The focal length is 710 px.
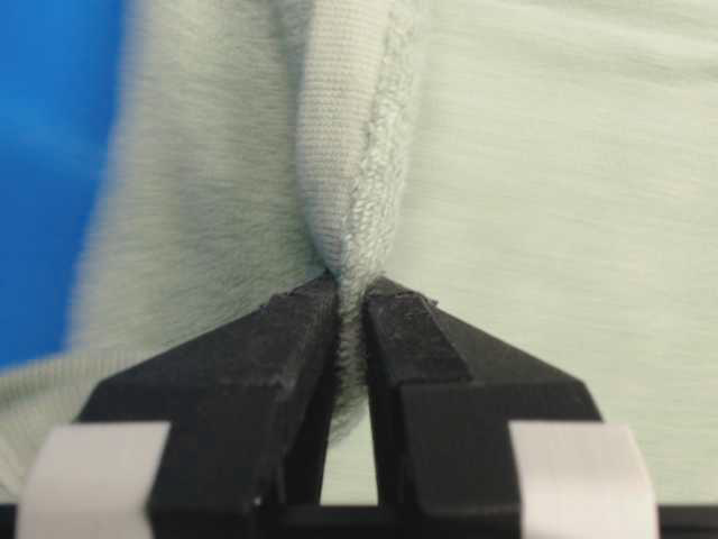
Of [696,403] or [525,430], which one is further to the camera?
[696,403]

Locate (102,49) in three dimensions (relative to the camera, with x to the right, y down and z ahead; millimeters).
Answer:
(-74, -66, 217)

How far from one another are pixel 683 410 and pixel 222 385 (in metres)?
0.179

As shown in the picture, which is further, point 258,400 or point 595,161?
point 595,161

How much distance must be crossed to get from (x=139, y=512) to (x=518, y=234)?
0.172m

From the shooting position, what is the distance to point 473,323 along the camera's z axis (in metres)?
0.224

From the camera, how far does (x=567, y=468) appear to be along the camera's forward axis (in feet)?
0.237

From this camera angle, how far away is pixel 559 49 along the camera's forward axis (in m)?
0.215

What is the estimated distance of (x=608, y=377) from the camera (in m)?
0.223

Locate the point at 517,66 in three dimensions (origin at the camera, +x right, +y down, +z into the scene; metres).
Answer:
(0.052, -0.060, 0.215)

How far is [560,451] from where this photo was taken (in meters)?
0.075

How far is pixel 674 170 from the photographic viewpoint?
0.219 meters

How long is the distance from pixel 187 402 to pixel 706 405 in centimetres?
18.8

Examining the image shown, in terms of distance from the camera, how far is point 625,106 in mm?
217

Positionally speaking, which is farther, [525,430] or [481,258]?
[481,258]

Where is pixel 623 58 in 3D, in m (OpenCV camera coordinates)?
(0.084, -0.062, 0.215)

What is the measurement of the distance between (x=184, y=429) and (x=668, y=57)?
0.635ft

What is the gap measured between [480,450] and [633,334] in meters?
0.161

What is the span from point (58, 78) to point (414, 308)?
150mm

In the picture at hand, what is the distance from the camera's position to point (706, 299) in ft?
0.719

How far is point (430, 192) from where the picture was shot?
22.0 centimetres
